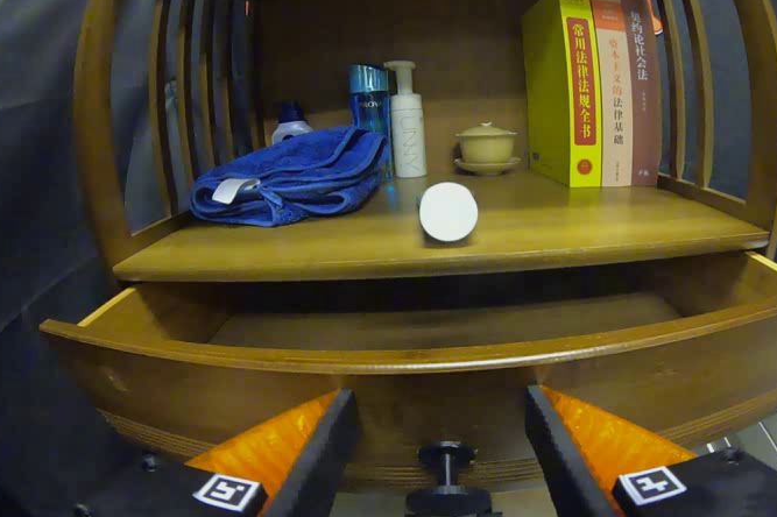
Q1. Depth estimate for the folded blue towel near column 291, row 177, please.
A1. Around 33.1 cm

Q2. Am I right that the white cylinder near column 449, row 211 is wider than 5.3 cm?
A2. No

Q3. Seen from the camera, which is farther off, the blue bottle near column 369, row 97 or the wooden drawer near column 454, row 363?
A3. The blue bottle

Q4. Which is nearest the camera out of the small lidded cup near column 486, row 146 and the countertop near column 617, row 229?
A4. The countertop

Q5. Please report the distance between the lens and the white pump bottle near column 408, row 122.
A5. Around 50.5 cm

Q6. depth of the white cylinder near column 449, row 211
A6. Around 24.3 cm

